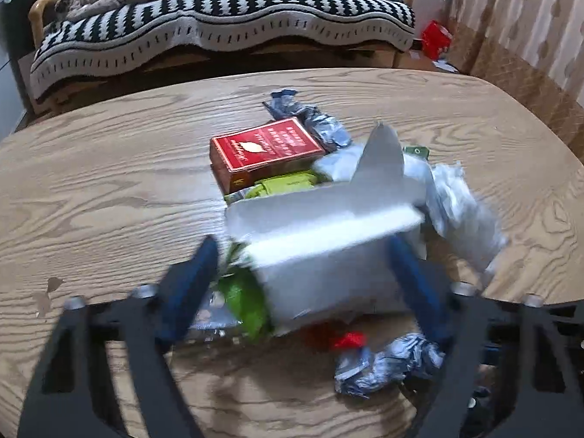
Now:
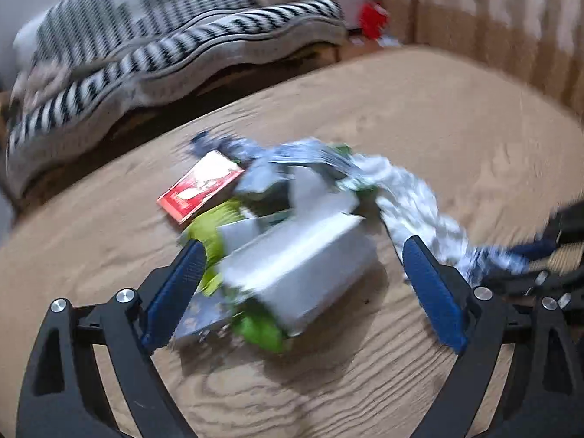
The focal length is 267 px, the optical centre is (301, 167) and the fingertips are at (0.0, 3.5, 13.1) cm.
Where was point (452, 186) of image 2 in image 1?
[509, 225]
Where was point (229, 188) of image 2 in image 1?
[305, 160]
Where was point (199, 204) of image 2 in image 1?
[259, 162]
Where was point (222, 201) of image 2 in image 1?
[289, 171]
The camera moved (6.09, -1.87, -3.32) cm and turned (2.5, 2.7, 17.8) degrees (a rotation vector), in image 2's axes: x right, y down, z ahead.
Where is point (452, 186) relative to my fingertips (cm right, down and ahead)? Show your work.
Match in image 1: (509, 225)
Lens distortion: too large to triangulate
Depth ≈ 26.3 cm
Right of the camera ≈ 16.8 cm
Down from the camera ≈ 2.1 cm
From the fingertips = (right, down, depth) − fingertips = (16.8, 2.1, 26.3) − (0.0, 3.5, 13.1) = (16.8, -1.4, 13.2) cm
Would the fingertips close on that exact spot? no
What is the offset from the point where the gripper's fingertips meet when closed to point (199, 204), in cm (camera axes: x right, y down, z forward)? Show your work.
Match in image 1: (259, 162)
Lens distortion: too large to triangulate
Depth ≈ 24.9 cm
Right of the camera ≈ -10.1 cm
Down from the camera ≈ 3.6 cm
From the fingertips = (right, down, depth) − fingertips = (-10.1, 3.6, 24.9) − (0.0, 3.5, 13.1) = (-10.1, 0.1, 11.8) cm
Would the fingertips close on that exact spot? no
